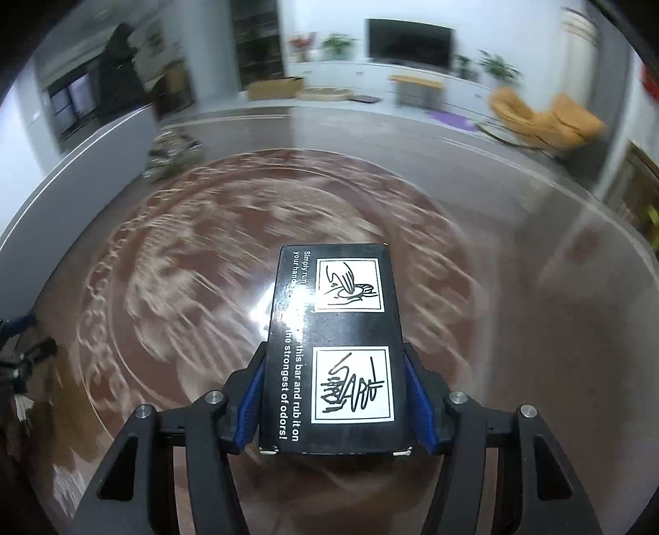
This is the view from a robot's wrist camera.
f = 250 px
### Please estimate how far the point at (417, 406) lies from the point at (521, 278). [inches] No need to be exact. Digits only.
7

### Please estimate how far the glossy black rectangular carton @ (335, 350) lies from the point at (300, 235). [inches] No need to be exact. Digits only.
5

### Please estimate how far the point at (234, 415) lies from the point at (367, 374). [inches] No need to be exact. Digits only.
2

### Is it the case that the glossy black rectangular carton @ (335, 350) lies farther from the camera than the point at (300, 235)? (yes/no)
No.

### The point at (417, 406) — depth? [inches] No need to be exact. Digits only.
3

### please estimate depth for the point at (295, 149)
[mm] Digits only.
322

